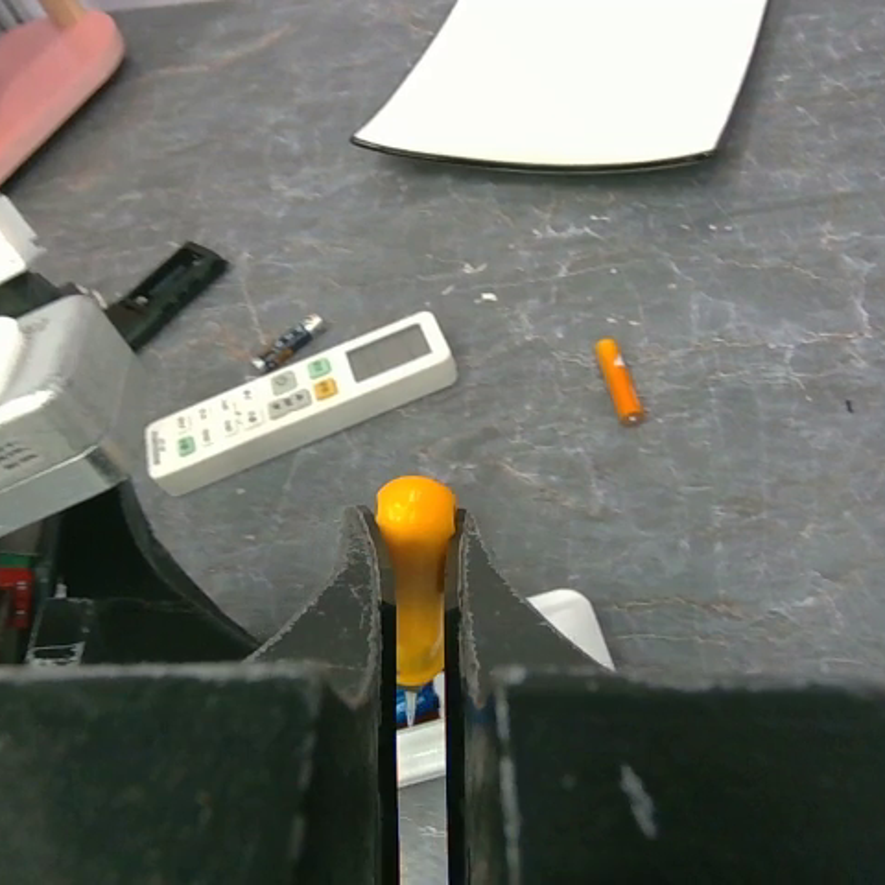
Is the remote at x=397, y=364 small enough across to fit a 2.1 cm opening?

No.

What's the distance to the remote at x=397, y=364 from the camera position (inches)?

13.0 in.

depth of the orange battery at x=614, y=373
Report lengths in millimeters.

311 mm.

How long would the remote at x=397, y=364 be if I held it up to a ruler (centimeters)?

14.8 cm.

